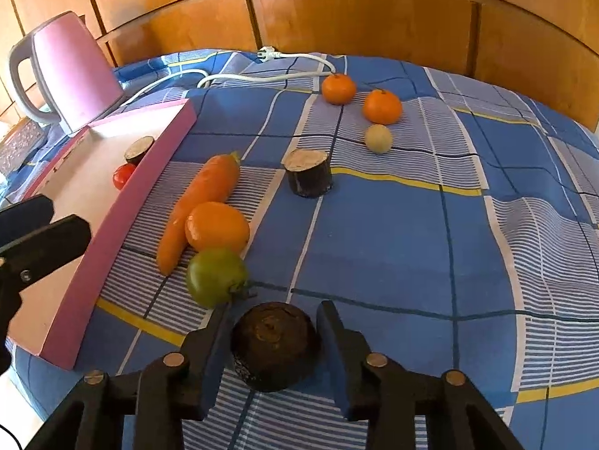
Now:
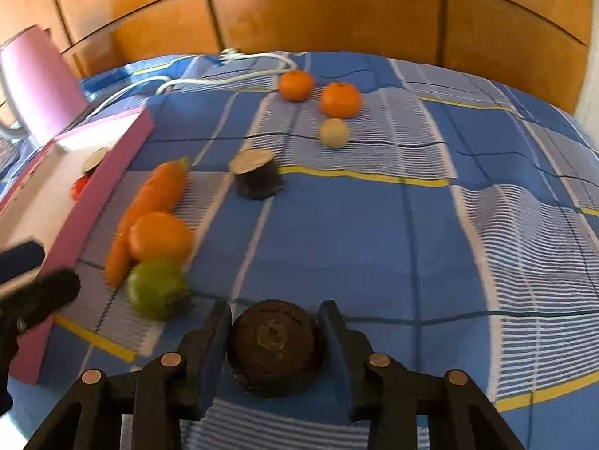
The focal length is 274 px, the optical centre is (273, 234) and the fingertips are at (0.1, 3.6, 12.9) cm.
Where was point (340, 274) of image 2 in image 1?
[387, 271]
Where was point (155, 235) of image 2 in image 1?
[213, 224]
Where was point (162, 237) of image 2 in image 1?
[220, 227]
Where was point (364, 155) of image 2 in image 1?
[405, 162]
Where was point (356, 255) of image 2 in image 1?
[400, 255]
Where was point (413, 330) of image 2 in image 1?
[451, 324]
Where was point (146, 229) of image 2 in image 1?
[204, 218]
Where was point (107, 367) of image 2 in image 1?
[152, 353]
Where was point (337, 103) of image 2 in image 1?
[380, 109]
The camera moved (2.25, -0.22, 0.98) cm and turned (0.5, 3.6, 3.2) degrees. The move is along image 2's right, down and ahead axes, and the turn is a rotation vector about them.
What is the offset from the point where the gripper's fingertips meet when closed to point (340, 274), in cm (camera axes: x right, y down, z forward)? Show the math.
Same point in image 1: (387, 271)
Lens distortion: too large to triangulate
Depth ≈ 14.0 cm
Right of the camera = (x − centre x) × depth ÷ focal length = (340 − 273) × 14.0 ÷ 274 = 3.4 cm
Down from the camera = (y − centre y) × depth ÷ focal length = (274 − 234) × 14.0 ÷ 274 = 2.0 cm
Offset = (right, down, depth) − fingertips = (3.4, 2.0, 14.0) − (0.1, 3.6, 12.9) = (3.3, -1.6, 1.1) cm
Is that point where the fingertips would close? maybe
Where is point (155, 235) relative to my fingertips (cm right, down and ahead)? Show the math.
Same point in image 1: (213, 224)
Lens distortion: too large to triangulate
Depth ≈ 14.4 cm
Right of the camera ≈ -6.7 cm
Down from the camera ≈ 0.0 cm
Offset = (right, down, depth) − fingertips = (-6.7, 0.0, 14.4) − (0.1, 3.6, 12.9) = (-6.8, -3.6, 1.5) cm
Is that point where the fingertips would close? no
